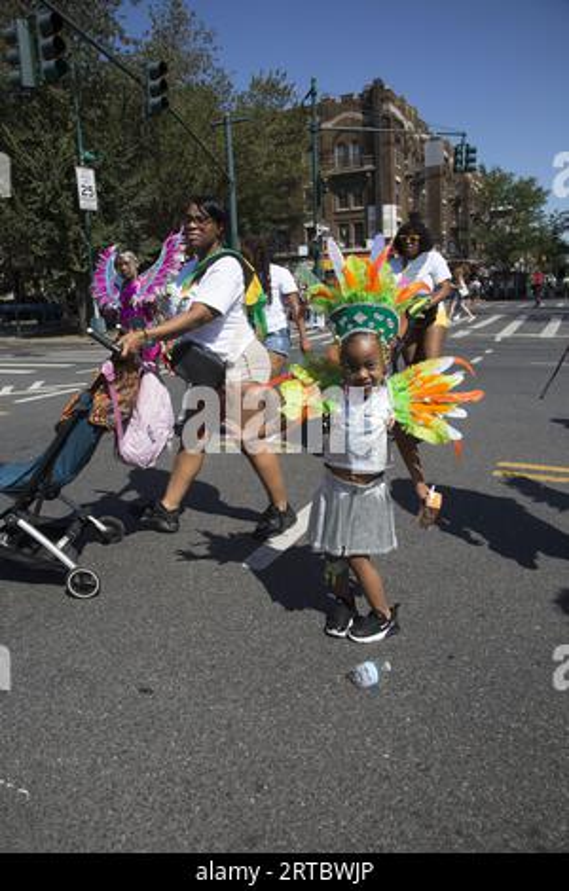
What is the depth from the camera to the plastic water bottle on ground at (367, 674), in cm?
268.8
